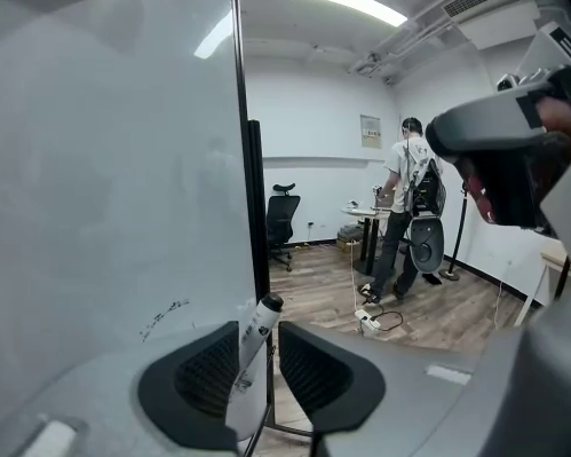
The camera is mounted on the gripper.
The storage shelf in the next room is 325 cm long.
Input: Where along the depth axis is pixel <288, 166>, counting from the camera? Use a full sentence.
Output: Pixel <288, 166> has a depth from the camera of 2.60 m.
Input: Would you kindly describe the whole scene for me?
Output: The view is from a gripper with black fingers, beside a large whiteboard with some dark scribbles on it. In the background, a person wearing a light top, dark trousers and a backpack-like device stands near a table in a white-walled room. There is also a black office chair, a wood-look floor and some cables on the ground.
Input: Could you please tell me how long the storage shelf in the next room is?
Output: 325 cm
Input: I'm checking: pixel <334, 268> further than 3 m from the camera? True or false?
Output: false
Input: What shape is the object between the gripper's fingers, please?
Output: A slim cylinder
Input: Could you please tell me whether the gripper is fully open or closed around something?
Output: Closed around a marker
